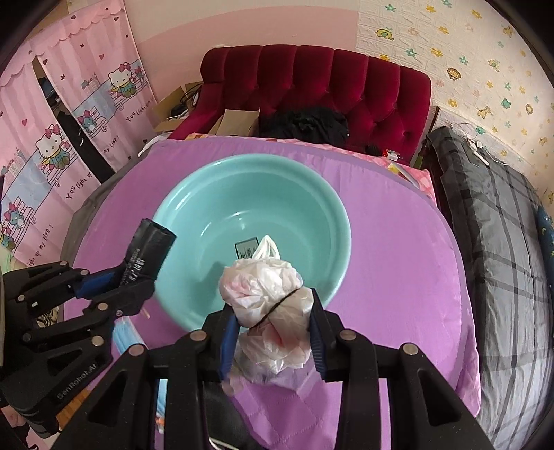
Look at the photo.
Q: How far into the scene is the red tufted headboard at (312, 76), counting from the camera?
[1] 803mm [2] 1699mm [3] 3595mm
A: [1] 803mm
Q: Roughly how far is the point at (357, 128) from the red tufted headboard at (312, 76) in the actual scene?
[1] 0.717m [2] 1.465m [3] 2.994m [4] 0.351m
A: [4] 0.351m
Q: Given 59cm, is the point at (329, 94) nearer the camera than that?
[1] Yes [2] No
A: [2] No
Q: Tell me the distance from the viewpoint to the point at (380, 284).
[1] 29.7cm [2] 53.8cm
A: [1] 29.7cm
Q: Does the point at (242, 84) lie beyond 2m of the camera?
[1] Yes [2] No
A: [2] No
